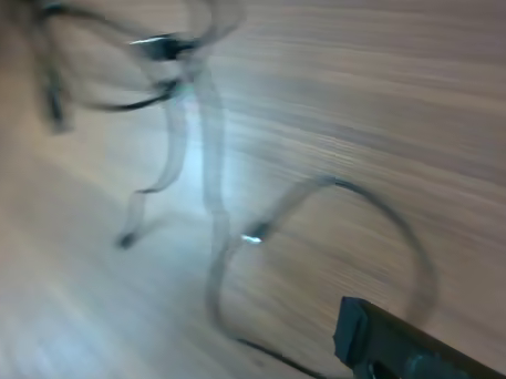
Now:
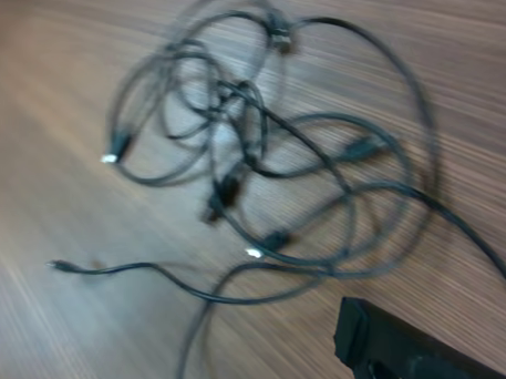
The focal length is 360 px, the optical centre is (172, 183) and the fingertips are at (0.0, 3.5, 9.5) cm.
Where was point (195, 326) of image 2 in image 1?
[211, 293]
